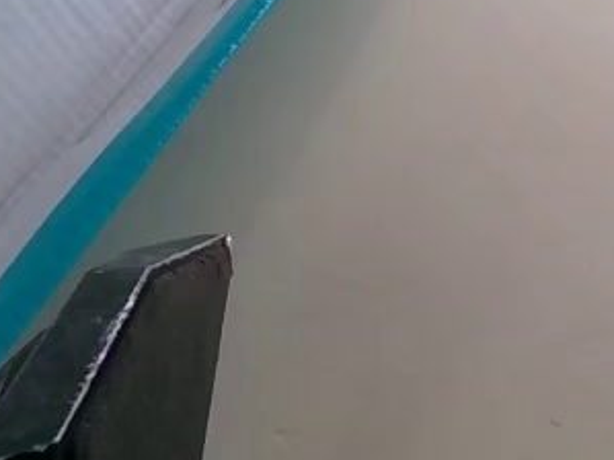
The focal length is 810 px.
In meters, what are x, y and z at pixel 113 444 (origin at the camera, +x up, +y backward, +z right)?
(-0.017, -0.066, -0.015)

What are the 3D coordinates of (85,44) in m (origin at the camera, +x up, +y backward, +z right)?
(0.047, -0.214, -0.055)

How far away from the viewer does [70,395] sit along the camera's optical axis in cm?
6.4

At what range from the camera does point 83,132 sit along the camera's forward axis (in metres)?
0.21

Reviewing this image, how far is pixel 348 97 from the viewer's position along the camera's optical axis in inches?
8.33

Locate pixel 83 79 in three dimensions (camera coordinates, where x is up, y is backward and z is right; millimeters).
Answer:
(38, -212, -55)

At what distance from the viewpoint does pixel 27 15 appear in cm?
20.4

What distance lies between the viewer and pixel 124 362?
69 millimetres

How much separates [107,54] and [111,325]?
16.0cm

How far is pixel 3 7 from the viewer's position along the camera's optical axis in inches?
7.87

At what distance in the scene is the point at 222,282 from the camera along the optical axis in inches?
3.99

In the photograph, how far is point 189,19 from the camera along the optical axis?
230 mm

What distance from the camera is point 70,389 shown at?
65mm
